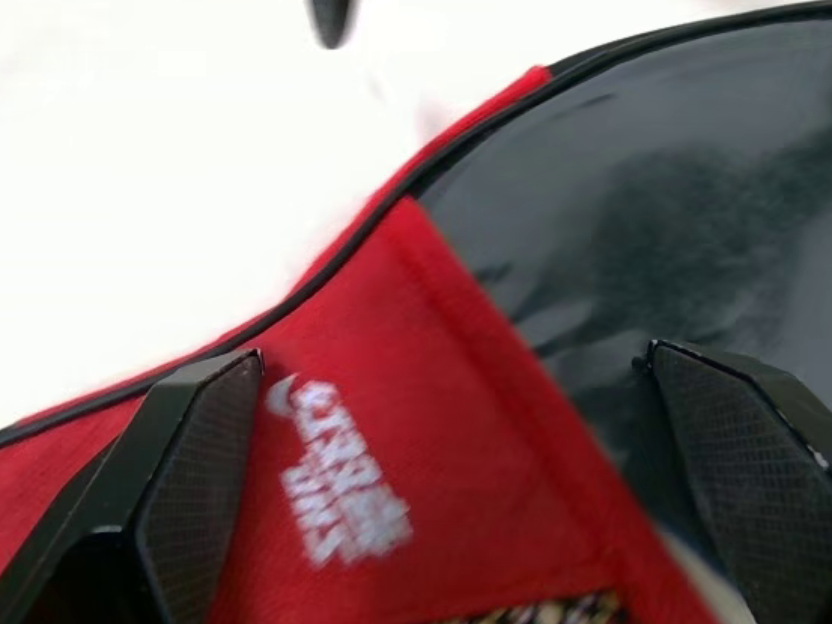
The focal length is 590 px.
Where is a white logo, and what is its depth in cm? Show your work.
Location: (349, 514)
Edges: (304, 383), (366, 554)
Size in the image = √((366 - 304)² + (554 - 383)²) = 182 px
True size ≈ 3.0 cm
Distance from the camera = focal length × true size / size in the image = 590 × 3.0 / 182 = 9.7 cm
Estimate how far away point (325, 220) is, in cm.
13.3
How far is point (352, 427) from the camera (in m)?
0.096
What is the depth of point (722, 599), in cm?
8.3
